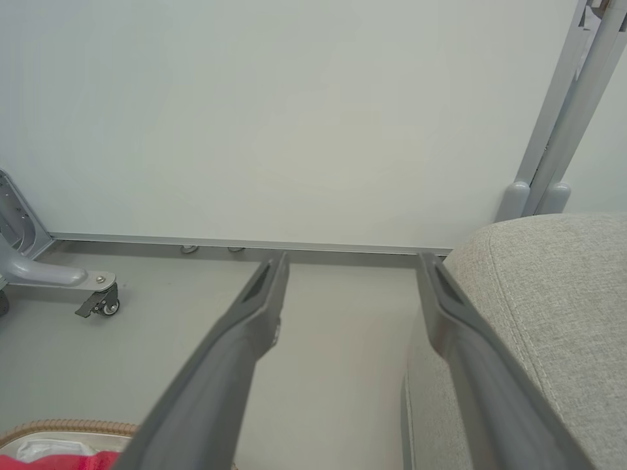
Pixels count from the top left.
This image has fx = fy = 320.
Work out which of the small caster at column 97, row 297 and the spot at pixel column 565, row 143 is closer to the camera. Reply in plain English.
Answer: Looks like the spot at pixel column 565, row 143.
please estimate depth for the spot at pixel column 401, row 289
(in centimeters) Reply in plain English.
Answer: About 63.2 centimeters from the camera.
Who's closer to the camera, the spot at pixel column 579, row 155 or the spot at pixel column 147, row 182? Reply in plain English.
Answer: The spot at pixel column 579, row 155, by the look of it.
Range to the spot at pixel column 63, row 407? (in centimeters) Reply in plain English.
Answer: 50.5 centimeters.
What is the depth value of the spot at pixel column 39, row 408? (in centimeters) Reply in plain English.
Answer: Roughly 50.5 centimeters.
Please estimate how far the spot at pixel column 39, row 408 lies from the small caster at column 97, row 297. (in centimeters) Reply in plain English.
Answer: Around 18.5 centimeters.
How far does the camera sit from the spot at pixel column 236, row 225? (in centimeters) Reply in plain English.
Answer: Maybe 63.9 centimeters.
